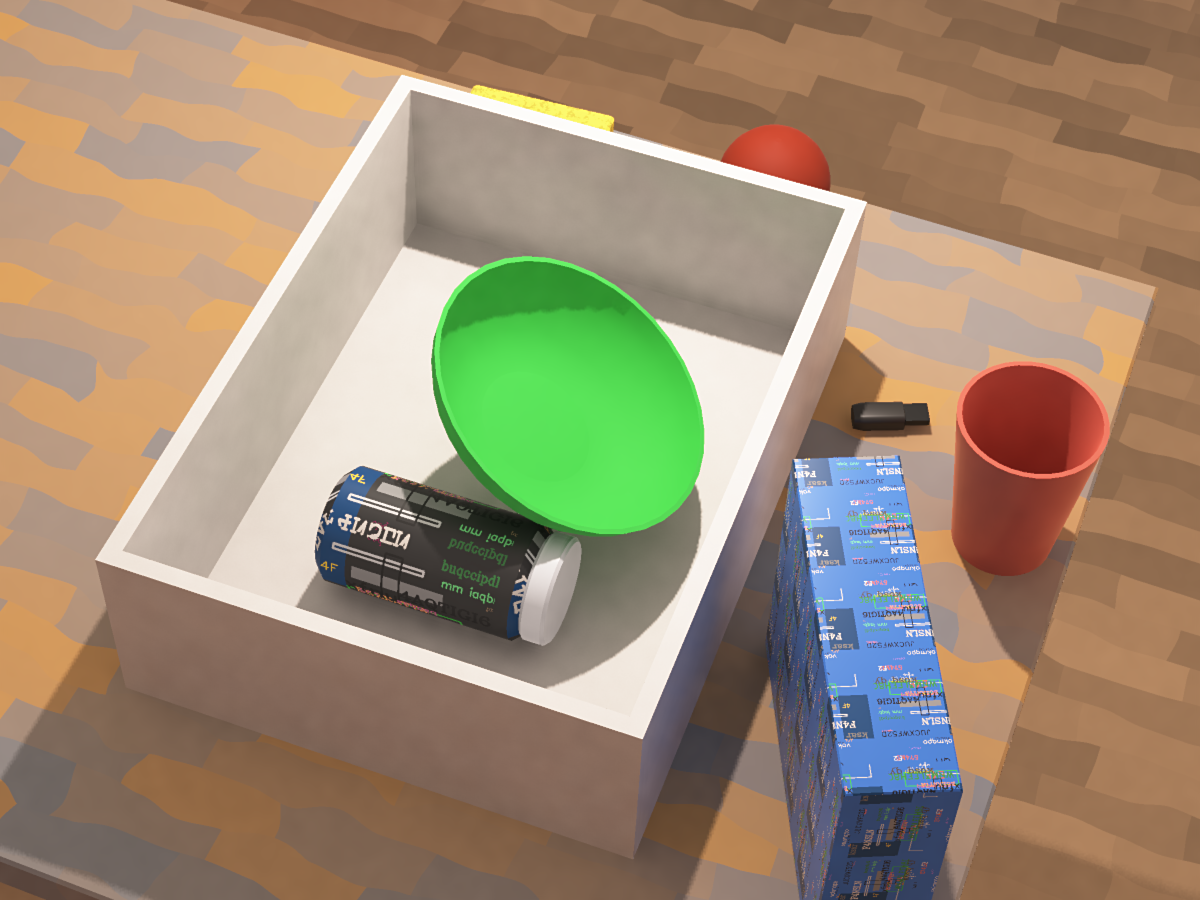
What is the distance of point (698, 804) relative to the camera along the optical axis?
1.25 m

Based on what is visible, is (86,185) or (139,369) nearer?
(139,369)

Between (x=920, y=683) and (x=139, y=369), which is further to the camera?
(x=139, y=369)

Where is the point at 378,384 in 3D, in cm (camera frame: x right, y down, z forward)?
(-13.7, -4.0, 142.4)

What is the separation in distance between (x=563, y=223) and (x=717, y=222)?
0.11 m

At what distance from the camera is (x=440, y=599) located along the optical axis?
1.27 metres

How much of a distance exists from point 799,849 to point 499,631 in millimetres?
205

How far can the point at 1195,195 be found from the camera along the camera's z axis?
8.665 ft

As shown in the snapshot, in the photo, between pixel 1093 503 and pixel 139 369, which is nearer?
pixel 139 369

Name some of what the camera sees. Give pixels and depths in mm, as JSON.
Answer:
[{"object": "bowl", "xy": [566, 398], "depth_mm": 1358}, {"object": "cup", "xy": [1026, 438], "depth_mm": 1346}]

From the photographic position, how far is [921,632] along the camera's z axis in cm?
111.7

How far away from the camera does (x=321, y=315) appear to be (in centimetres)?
138.5

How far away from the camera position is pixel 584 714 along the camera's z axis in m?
1.14

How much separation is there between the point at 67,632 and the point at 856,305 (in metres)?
0.54

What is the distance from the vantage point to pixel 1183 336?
8.212 ft

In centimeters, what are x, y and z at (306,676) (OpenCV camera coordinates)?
(-15.3, 11.8, 120.3)

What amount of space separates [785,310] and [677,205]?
100mm

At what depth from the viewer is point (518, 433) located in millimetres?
1326
